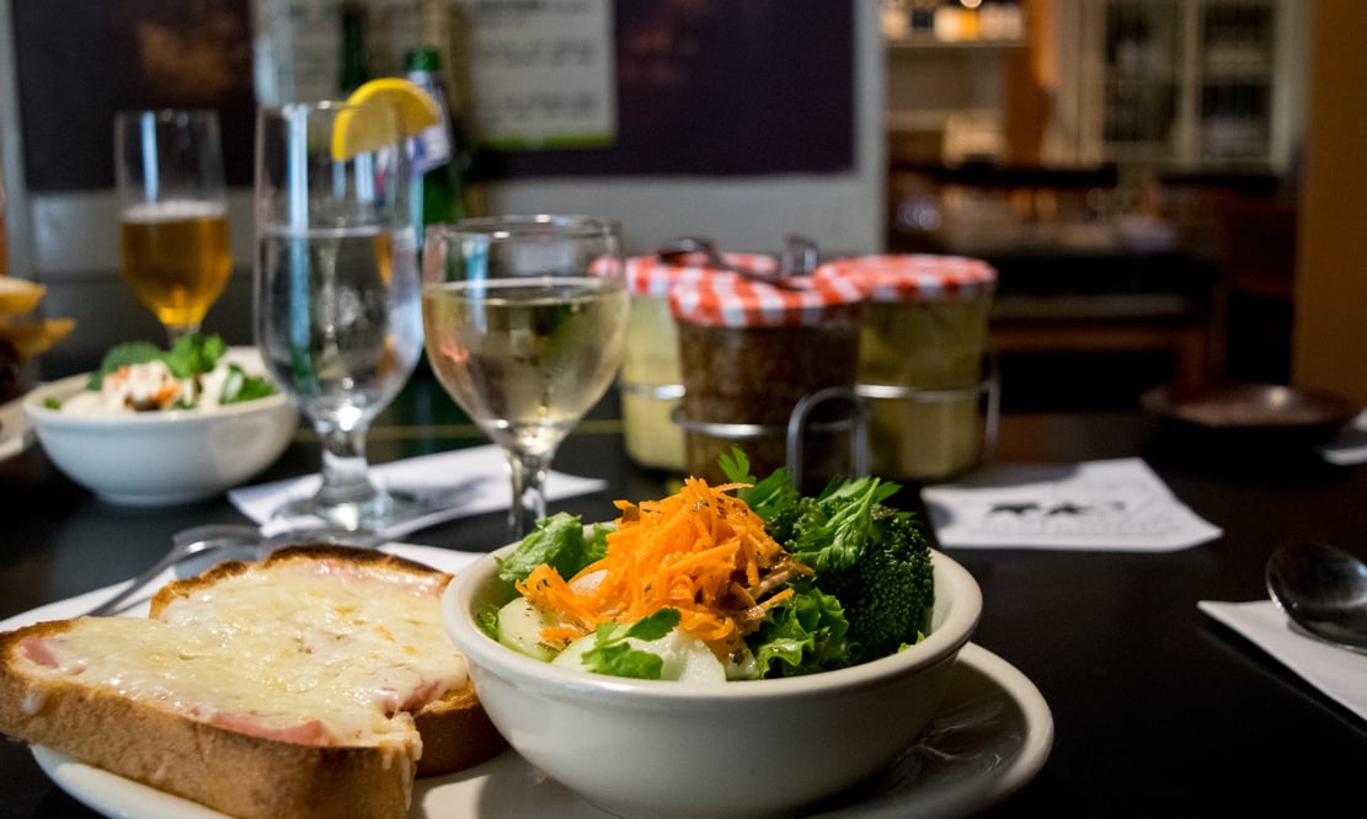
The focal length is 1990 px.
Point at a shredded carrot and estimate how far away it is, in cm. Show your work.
Location: (672, 571)
Endpoints: (527, 598), (780, 549)
Size in the image = sqrt((780 - 527)**2 + (598 - 549)**2) = 258 px
Actual size ~ 8.2 cm
Distance from the camera = focal length * actual size / size in the image = 1990 * 8.2 / 258 = 63.2 cm
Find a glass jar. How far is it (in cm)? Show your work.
Location: (923, 362)
Endpoints: (912, 255), (934, 478)
Size in the image = sqrt((934 - 912)**2 + (478 - 255)**2) = 224 px
Actual size ~ 11.0 cm
Distance from the camera = focal length * actual size / size in the image = 1990 * 11.0 / 224 = 97.7 cm
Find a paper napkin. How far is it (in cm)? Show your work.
Location: (422, 481)
Endpoints: (234, 503), (605, 481)
Size in the image = sqrt((605 - 234)**2 + (503 - 481)**2) = 372 px
Actual size ~ 18.5 cm
Distance from the camera = focal length * actual size / size in the image = 1990 * 18.5 / 372 = 99.0 cm
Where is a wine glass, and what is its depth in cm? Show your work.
Location: (336, 288)
Endpoints: (324, 102), (353, 525)
Size in the image = sqrt((353 - 324)**2 + (525 - 102)**2) = 424 px
Actual size ~ 19.4 cm
Distance from the camera = focal length * actual size / size in the image = 1990 * 19.4 / 424 = 91.1 cm
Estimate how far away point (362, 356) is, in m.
0.912
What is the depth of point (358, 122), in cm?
90.1
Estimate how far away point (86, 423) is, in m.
0.920
